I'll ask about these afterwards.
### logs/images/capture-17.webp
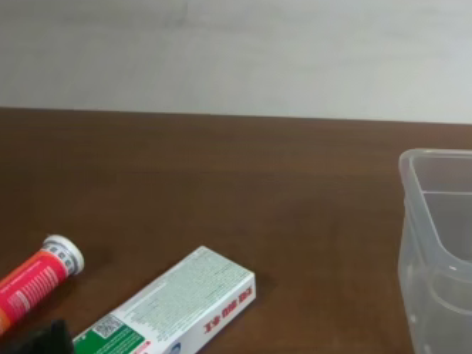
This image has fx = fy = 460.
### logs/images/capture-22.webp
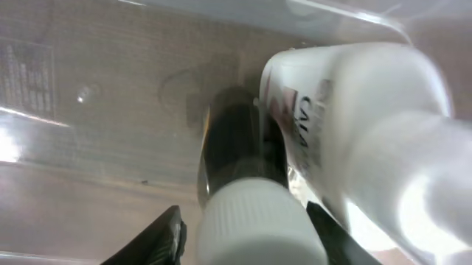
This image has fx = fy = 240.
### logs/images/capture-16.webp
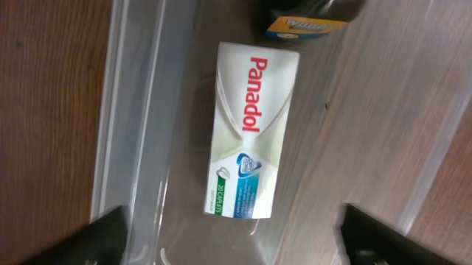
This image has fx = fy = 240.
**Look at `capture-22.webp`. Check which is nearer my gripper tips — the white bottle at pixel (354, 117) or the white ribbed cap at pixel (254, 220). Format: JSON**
{"answer": "white ribbed cap"}

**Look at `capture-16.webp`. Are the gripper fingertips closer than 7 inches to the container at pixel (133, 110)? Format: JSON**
{"answer": true}

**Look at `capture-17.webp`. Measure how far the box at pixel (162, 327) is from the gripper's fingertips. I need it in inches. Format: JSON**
{"answer_in": 8.3}

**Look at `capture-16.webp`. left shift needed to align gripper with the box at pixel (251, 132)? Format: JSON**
{"answer": false}

